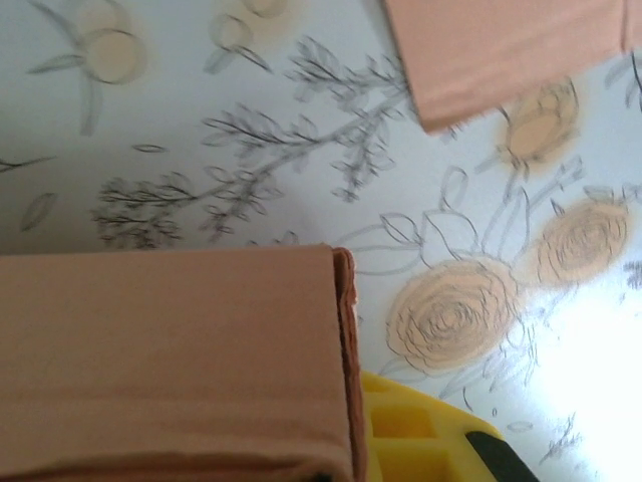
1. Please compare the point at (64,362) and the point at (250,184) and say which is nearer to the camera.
point at (64,362)
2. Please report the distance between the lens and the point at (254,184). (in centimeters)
8.8
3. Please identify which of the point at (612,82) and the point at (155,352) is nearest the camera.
point at (155,352)
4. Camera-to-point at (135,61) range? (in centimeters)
7.4
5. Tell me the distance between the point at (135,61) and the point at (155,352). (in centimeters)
5.5
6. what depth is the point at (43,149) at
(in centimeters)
7.8
